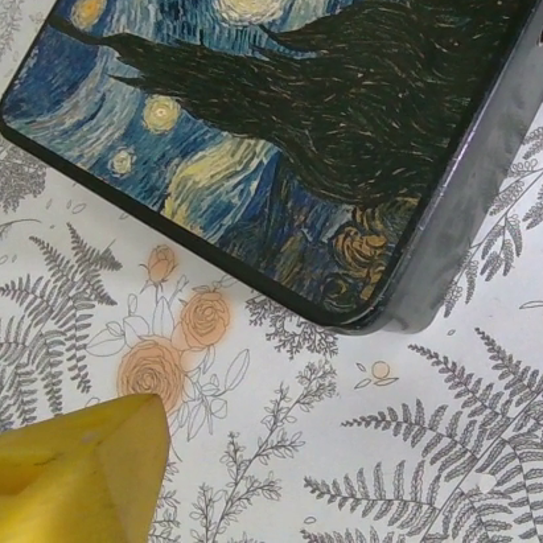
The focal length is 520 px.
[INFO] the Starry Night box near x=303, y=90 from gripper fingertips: 10.0 centimetres.
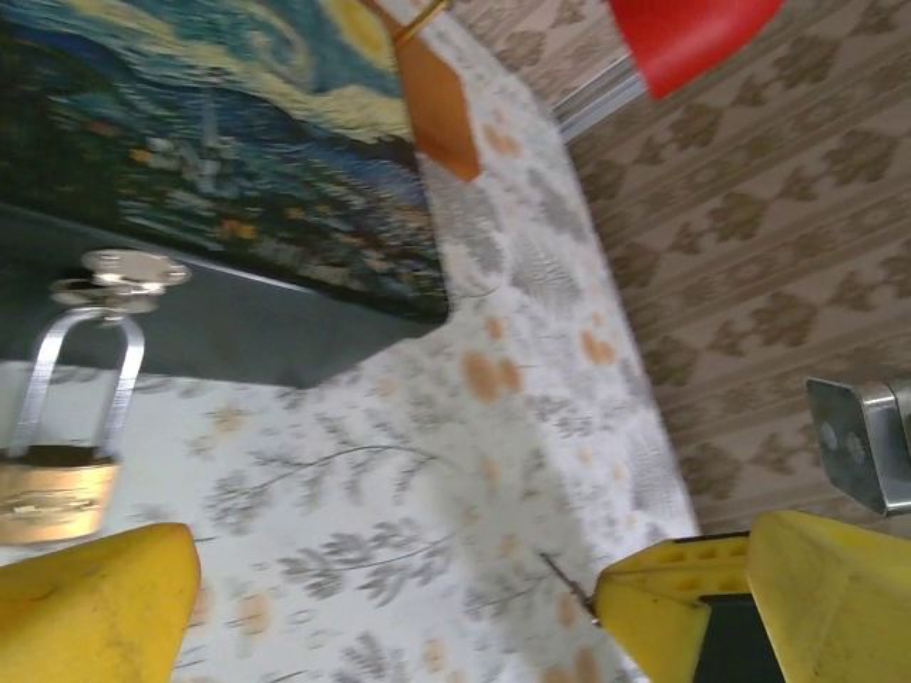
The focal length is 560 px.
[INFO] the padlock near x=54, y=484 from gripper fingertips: 13.0 centimetres.
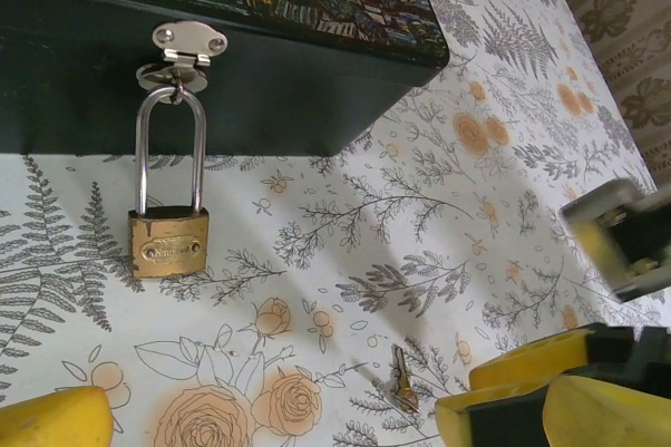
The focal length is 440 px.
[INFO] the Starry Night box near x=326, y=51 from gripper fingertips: 12.1 centimetres.
